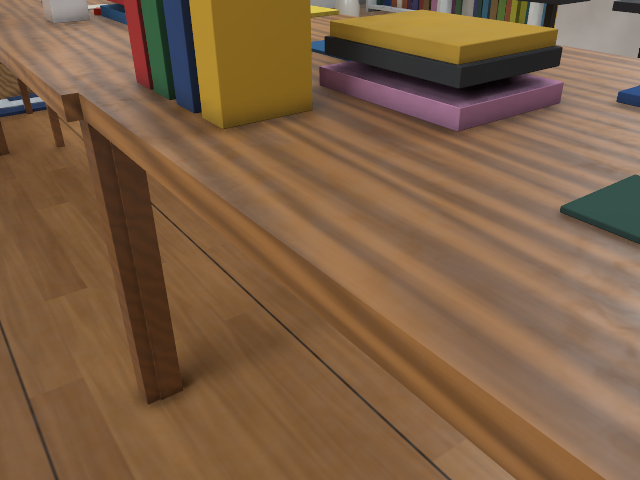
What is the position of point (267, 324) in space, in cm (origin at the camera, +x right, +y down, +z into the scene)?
(-16.0, 25.8, 176.1)

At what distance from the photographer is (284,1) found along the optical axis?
32.24 inches

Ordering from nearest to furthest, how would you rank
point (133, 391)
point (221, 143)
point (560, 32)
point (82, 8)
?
1. point (221, 143)
2. point (133, 391)
3. point (82, 8)
4. point (560, 32)

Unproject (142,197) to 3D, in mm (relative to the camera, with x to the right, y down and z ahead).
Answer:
(-380, -91, 1236)

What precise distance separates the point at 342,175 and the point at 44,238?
1.935m

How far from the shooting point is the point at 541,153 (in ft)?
2.422

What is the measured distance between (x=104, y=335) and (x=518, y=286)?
151.1 cm

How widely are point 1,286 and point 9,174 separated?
111.0 centimetres

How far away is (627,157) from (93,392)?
4.453 feet

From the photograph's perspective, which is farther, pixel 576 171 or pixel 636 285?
pixel 576 171

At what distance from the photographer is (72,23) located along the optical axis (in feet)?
5.850

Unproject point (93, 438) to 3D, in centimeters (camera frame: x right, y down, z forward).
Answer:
(-54.1, 47.4, 137.9)

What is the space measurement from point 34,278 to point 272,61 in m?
1.540

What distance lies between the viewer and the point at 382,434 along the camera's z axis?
1377 mm

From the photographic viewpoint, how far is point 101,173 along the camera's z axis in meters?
1.169

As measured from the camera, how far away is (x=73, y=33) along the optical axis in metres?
1.616

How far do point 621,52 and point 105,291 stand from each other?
3.649 metres

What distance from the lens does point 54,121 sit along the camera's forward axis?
10.277 feet

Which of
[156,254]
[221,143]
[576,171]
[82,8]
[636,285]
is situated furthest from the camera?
[82,8]

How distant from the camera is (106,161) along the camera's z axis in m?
1.166

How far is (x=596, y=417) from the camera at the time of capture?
347 mm

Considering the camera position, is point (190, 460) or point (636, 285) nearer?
point (636, 285)

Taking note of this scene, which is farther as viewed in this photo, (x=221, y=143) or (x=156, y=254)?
(x=156, y=254)
